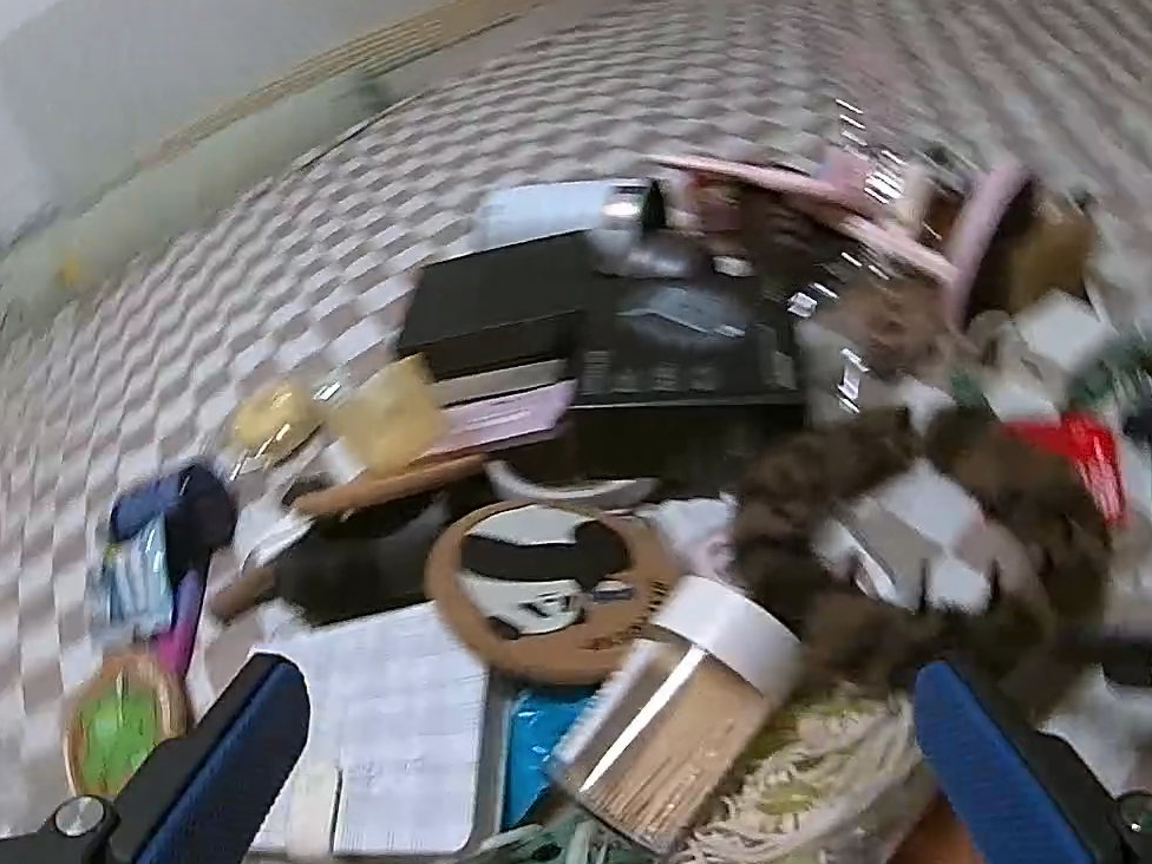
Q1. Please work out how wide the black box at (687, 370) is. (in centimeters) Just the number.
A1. 9

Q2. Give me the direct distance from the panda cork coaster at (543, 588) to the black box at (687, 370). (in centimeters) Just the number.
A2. 11

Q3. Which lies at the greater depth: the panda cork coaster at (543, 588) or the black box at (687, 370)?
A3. black box

